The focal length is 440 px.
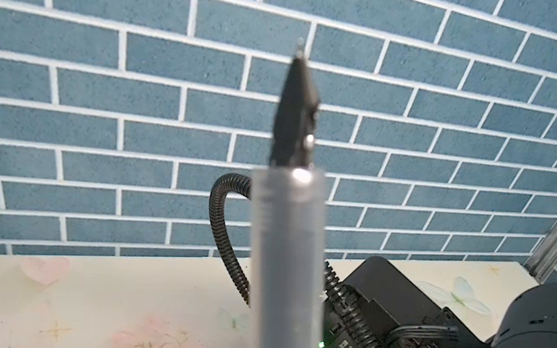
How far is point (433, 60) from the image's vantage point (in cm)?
57.0

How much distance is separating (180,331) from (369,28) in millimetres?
377

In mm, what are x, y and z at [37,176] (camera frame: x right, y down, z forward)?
(-266, 8, 495)

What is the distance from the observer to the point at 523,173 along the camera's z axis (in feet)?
2.356

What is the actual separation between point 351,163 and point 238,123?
16.6 centimetres

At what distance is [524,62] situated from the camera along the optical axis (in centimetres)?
61.2

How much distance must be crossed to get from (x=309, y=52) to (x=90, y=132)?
248 millimetres

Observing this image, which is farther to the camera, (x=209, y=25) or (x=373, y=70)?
(x=373, y=70)

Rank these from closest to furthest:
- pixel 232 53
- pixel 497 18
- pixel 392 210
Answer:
pixel 232 53 < pixel 497 18 < pixel 392 210

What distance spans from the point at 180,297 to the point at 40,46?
0.279m

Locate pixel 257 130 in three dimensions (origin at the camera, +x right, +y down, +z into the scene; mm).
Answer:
(-26, -41, 547)

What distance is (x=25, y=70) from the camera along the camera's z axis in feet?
1.467

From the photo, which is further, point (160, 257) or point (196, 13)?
point (160, 257)

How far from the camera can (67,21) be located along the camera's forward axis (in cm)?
44.1

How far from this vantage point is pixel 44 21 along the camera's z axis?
435mm

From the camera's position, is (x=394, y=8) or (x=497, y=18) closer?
(x=394, y=8)

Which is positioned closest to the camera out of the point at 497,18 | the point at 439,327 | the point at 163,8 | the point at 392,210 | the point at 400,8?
the point at 439,327

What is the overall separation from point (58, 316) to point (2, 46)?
0.248m

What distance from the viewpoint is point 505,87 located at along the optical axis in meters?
0.624

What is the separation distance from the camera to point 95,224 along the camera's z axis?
0.543 meters

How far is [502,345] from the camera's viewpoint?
18.3cm

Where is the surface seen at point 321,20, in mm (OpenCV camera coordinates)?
(44, -141, 509)

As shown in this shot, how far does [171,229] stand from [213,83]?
18.6cm
